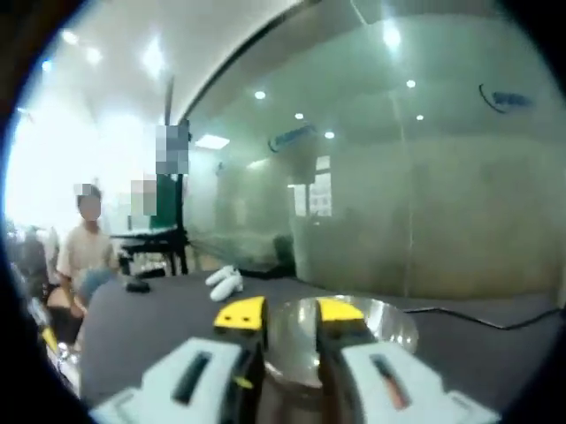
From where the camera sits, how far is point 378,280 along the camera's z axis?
47.1 cm

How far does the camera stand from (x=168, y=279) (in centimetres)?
56.4

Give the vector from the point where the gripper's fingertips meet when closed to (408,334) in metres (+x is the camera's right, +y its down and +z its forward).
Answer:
(0.132, 0.092, 0.031)

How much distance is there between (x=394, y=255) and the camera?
44.1cm

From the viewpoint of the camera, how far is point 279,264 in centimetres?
75.8

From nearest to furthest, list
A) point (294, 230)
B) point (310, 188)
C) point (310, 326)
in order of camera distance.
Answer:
point (310, 326) → point (310, 188) → point (294, 230)

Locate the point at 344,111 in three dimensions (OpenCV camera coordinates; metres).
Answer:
(0.170, -0.330, 0.515)

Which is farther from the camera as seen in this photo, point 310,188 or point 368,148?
point 310,188

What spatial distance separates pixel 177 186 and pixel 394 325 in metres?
0.955

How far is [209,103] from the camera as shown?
4.377ft

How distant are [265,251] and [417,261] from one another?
0.609 m

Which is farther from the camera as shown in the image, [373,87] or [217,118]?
[217,118]

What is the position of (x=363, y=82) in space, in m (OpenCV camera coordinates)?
(0.232, -0.423, 0.452)

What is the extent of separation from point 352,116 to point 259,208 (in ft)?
1.792

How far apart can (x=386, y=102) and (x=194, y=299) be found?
0.796 metres

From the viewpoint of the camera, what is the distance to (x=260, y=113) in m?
0.809

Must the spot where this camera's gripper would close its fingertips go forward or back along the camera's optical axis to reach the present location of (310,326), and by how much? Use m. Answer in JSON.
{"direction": "forward", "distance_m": 0.117}

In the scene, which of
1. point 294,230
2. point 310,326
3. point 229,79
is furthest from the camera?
point 229,79

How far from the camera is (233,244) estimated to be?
1002 mm

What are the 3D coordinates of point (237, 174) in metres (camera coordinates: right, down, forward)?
(-0.290, -0.215, 0.955)

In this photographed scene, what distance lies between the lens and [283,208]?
0.726 m

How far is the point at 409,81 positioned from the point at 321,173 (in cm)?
42.7

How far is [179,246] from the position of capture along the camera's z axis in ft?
2.554

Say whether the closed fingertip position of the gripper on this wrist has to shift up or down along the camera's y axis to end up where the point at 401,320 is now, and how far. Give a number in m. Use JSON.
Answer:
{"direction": "down", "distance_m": 0.090}

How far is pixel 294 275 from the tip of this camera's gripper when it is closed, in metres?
0.615

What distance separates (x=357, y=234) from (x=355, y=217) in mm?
50
